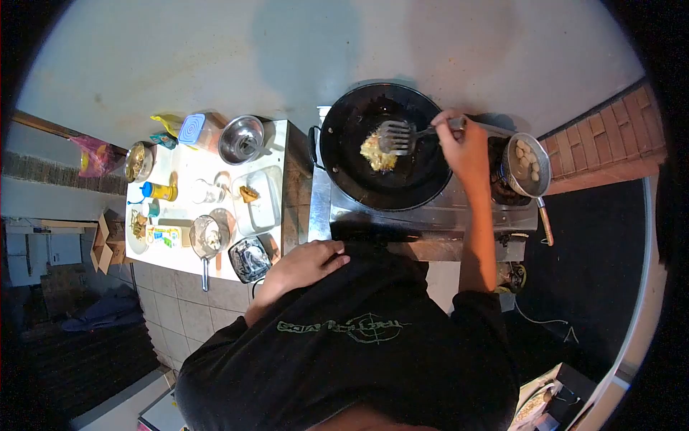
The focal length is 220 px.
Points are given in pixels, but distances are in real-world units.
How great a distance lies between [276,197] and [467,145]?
60.5 centimetres

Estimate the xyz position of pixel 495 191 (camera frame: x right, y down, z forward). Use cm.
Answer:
(48.1, -7.2, 54.5)

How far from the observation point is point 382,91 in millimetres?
494

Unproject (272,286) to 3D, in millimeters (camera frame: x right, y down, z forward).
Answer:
(-101, 112, 323)

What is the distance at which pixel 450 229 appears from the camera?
57.8 cm

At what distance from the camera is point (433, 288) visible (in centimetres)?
137.3

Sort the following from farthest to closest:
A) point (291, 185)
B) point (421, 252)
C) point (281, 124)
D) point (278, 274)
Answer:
1. point (291, 185)
2. point (281, 124)
3. point (421, 252)
4. point (278, 274)

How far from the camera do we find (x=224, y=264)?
75.0 cm

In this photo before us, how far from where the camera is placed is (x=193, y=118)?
0.573 m

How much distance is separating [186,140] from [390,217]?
0.695 metres

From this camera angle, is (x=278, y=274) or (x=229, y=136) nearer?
(x=278, y=274)

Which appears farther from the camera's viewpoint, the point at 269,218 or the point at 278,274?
the point at 269,218

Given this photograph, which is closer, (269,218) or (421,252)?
(421,252)

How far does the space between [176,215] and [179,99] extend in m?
0.509

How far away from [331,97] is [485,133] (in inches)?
19.20

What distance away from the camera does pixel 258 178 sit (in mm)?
735

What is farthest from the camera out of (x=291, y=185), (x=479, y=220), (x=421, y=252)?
(x=291, y=185)

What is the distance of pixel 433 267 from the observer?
4.330 ft

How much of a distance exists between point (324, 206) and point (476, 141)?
51.5cm

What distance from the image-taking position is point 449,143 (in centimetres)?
26.8

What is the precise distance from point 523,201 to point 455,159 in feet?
1.586

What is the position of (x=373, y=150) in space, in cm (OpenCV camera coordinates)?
(8.9, -16.2, 53.2)

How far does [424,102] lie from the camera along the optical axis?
484 millimetres
